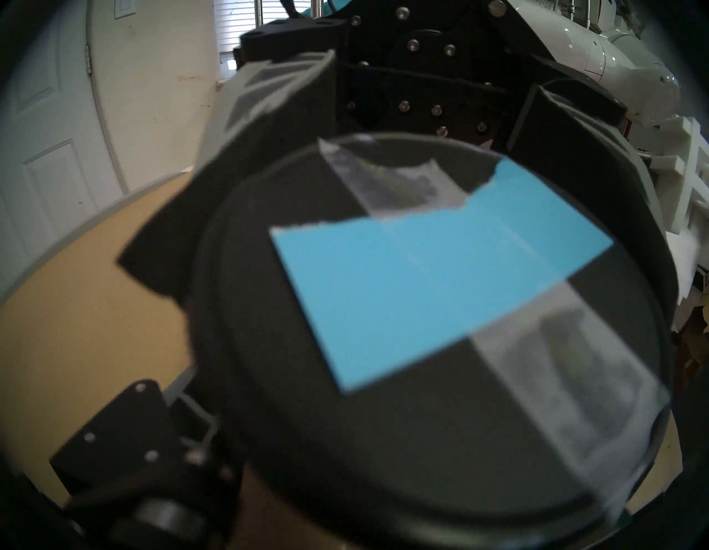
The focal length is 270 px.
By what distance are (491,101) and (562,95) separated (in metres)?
0.026

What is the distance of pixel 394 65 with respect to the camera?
3.74 inches

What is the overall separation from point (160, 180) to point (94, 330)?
24.0 cm

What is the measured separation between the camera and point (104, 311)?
0.472ft

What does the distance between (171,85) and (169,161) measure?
9.88 inches

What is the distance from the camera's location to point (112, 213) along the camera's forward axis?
24.4cm

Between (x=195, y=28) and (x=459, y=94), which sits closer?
(x=459, y=94)

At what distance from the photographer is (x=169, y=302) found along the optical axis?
0.153 m

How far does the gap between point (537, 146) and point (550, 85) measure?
1.05 inches

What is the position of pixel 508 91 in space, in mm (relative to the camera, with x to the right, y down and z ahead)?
(59, -69, 90)

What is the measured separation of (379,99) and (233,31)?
1.125 m

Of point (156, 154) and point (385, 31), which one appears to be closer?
point (385, 31)

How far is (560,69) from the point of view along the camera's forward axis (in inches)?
3.01

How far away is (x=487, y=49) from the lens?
0.085m

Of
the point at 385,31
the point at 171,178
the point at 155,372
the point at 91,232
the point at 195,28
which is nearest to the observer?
the point at 385,31

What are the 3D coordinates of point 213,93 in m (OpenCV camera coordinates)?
(-0.466, -0.603, 0.805)

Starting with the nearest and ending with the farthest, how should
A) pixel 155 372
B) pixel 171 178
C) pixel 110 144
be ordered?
pixel 155 372 < pixel 171 178 < pixel 110 144

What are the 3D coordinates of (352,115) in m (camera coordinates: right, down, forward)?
(0.000, -0.065, 0.107)

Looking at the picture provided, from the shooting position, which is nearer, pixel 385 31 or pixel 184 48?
pixel 385 31

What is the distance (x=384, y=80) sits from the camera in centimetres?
9.5

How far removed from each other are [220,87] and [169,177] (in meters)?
0.732

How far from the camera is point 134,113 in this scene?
0.709 meters

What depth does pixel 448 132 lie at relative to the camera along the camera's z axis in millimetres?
107
